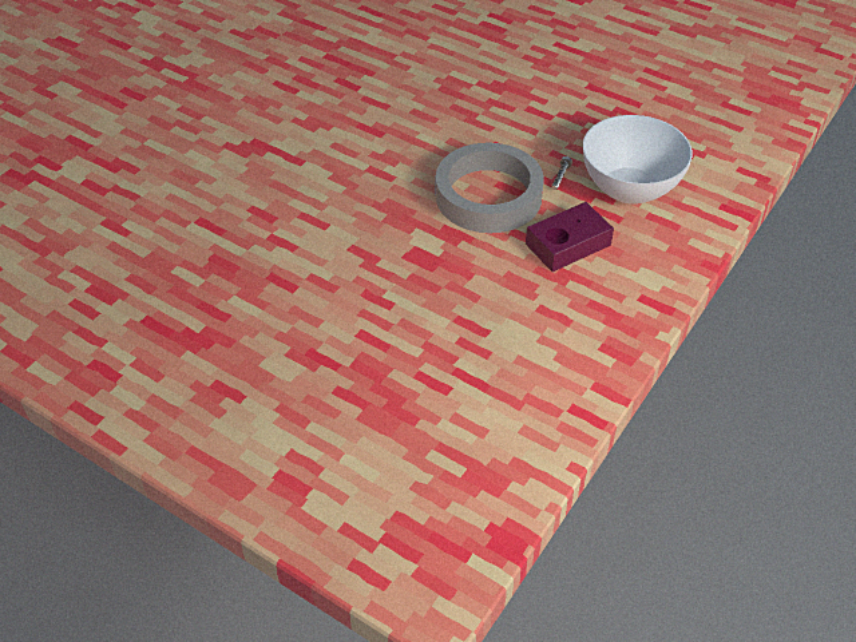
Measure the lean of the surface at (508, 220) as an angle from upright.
about 0 degrees
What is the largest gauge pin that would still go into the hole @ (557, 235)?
about 0.8 inches
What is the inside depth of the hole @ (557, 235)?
about 0.4 inches
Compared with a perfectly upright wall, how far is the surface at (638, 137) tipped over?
about 26 degrees
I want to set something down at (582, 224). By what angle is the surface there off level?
about 1 degree
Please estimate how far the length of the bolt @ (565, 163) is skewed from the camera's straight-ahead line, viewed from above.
about 22 degrees
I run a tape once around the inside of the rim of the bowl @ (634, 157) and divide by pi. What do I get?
about 3.8 inches
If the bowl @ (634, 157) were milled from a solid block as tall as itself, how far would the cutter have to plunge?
about 1.7 inches
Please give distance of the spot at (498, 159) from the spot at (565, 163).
about 2.6 inches
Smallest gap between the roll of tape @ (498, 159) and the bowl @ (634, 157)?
about 1.5 inches
